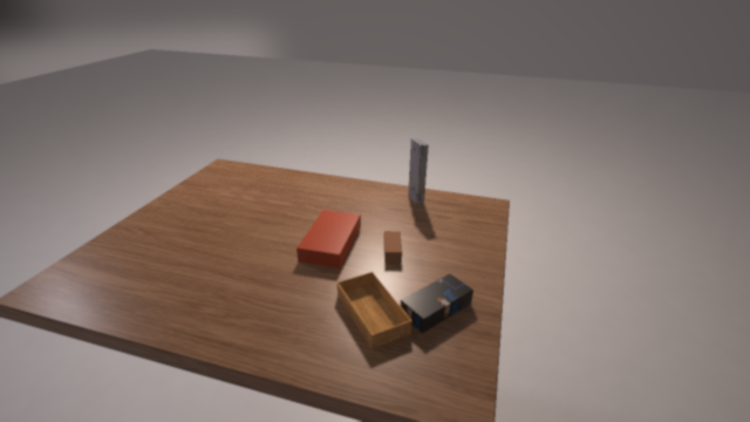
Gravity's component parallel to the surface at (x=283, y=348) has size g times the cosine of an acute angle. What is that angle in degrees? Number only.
90
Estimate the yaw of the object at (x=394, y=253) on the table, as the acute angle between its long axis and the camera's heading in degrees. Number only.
0
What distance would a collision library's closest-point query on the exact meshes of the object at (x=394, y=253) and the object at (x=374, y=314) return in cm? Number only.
5.7
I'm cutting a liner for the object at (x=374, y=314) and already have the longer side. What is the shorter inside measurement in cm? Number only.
5.6
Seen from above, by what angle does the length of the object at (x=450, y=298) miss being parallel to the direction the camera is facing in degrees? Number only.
52
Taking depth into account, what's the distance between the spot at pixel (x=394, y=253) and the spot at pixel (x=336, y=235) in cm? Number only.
10.5
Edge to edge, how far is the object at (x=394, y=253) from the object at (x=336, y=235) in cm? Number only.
5.2
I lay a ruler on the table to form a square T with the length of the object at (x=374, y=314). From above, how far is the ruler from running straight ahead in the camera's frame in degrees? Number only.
63
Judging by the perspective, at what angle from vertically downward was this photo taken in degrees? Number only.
60
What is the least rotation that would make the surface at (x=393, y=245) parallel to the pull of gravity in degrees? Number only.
90
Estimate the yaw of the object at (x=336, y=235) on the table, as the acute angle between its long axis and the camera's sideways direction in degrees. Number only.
76
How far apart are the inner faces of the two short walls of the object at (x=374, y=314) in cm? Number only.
11.3
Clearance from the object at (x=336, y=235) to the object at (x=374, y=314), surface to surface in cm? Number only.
5.7
